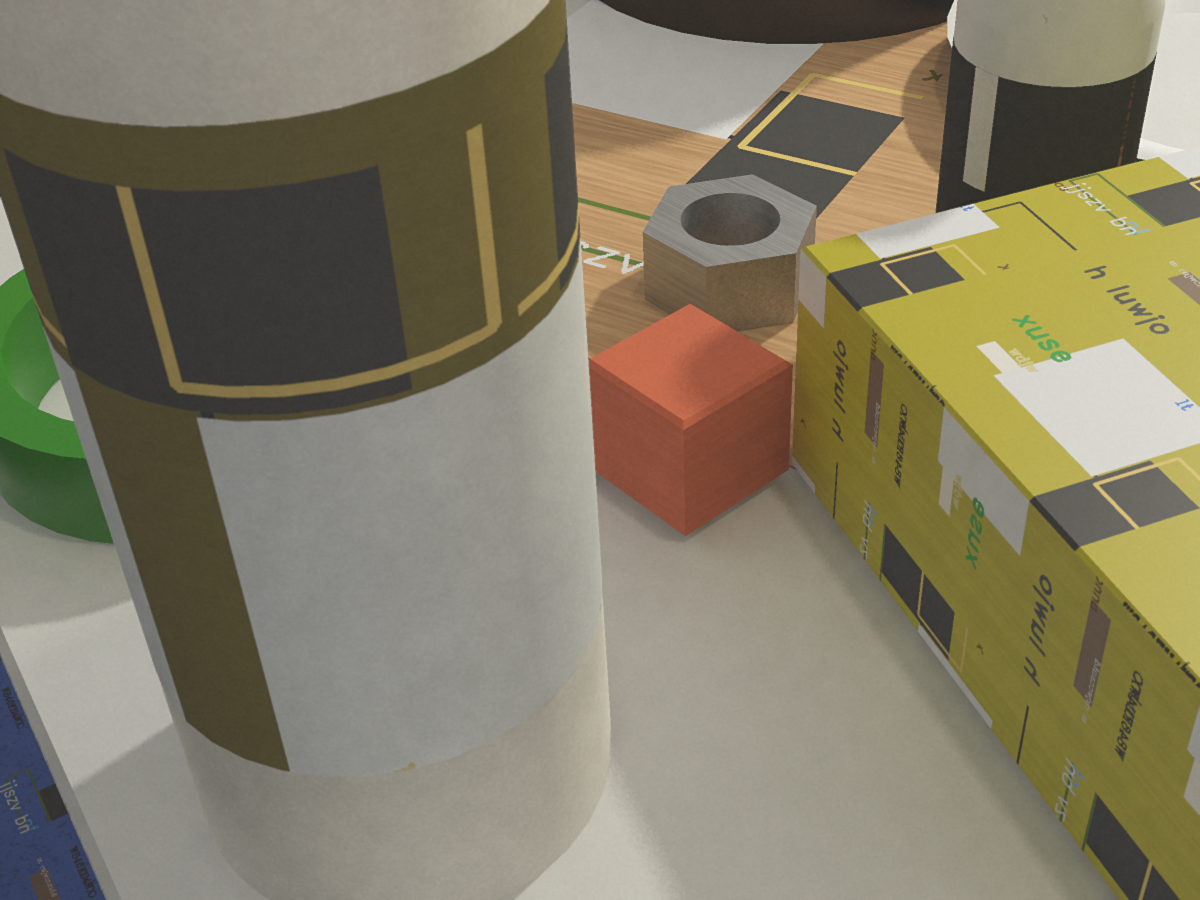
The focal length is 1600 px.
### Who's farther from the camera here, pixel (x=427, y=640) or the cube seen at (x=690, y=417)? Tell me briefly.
The farther one is the cube seen at (x=690, y=417).

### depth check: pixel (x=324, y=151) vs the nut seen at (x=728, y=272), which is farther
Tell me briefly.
The farther one is the nut seen at (x=728, y=272).

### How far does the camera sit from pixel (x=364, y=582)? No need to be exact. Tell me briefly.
Depth: 0.22 metres.

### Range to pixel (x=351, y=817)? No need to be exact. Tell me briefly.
The camera is 0.25 metres from pixel (x=351, y=817).

